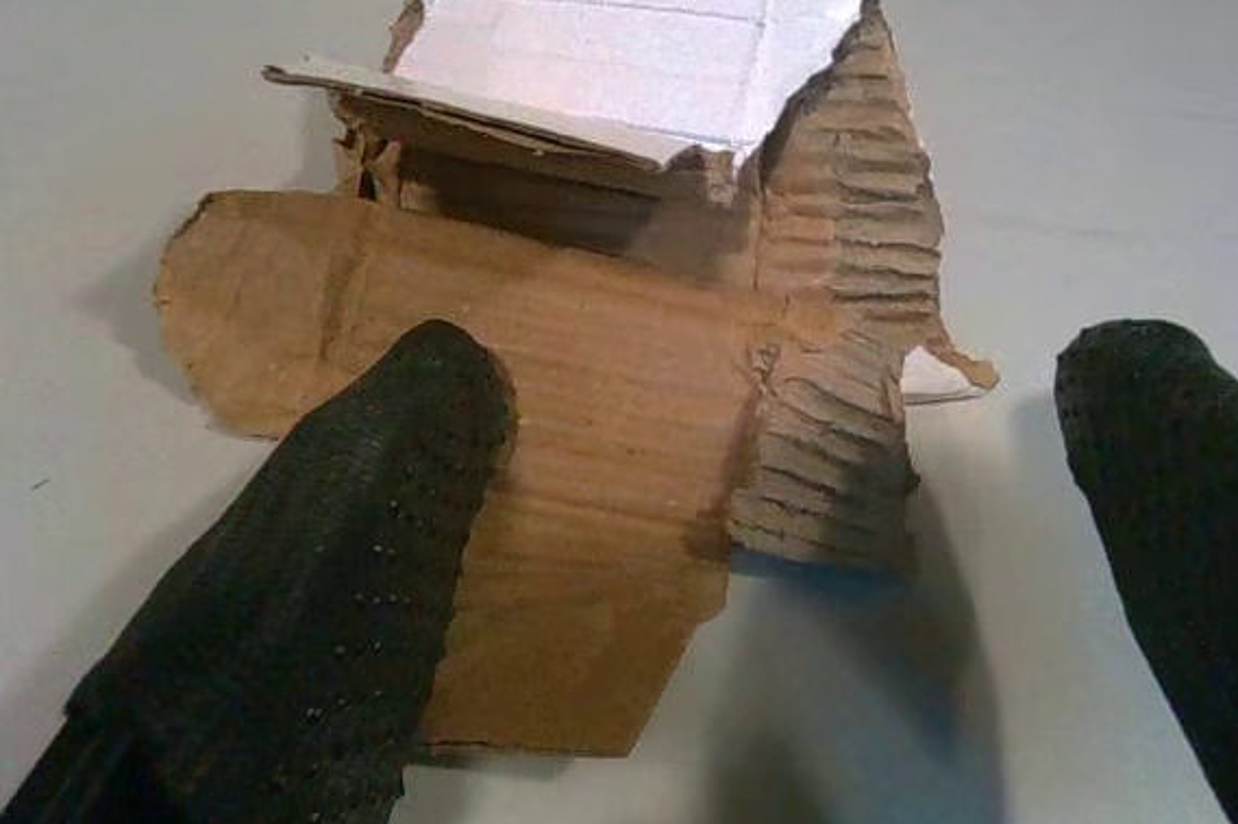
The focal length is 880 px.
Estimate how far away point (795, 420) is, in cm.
10.9
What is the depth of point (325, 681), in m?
0.062
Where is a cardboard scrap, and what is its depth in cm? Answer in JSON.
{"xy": [766, 444], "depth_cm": 10.6}
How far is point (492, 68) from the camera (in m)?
0.120
